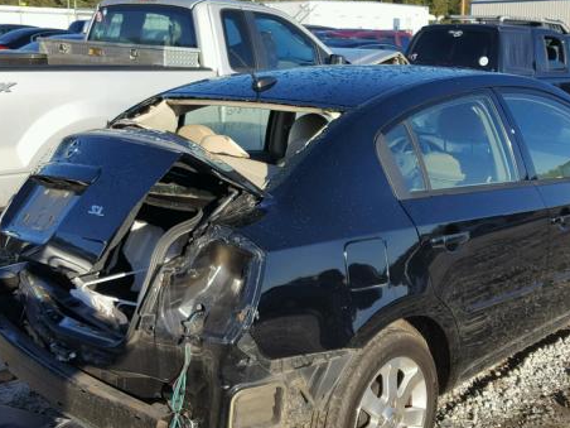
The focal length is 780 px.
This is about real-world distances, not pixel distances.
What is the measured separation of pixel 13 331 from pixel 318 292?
1438 mm

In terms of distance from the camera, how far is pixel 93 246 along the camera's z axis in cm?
303

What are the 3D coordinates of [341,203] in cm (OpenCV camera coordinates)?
(22, -4, 300)

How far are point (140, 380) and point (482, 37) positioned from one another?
904 centimetres

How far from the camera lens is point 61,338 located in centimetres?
317

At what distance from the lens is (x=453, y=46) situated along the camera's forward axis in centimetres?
1106

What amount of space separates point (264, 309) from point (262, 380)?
0.80ft

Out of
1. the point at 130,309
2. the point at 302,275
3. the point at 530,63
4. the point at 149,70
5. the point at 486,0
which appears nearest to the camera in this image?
the point at 302,275

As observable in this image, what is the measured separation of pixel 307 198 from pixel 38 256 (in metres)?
1.15

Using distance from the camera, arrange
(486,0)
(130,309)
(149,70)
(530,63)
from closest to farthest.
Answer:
1. (130,309)
2. (149,70)
3. (530,63)
4. (486,0)

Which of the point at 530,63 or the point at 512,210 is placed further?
the point at 530,63

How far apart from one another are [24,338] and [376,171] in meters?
1.64

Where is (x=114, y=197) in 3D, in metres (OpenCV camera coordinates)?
(-0.66, -0.06, 3.07)

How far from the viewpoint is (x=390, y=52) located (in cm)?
996

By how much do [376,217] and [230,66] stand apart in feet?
15.3

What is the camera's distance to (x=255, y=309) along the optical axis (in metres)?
2.67

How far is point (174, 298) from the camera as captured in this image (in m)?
2.81

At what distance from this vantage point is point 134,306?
10.5 ft

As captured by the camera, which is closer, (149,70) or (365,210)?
(365,210)

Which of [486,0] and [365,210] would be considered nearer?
[365,210]

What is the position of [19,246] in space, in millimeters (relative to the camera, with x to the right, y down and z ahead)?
(-1116, 138, 3358)

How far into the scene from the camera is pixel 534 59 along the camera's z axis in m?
11.0

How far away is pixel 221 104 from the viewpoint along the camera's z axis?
12.7 feet
